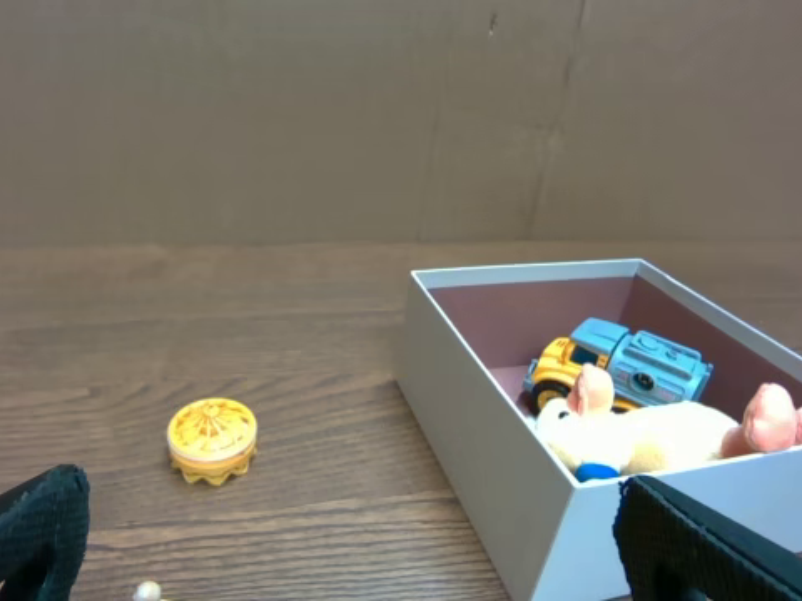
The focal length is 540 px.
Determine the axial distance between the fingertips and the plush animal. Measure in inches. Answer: 6.2 inches
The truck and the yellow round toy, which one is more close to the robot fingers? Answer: the yellow round toy
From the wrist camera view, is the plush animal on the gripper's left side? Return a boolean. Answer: false
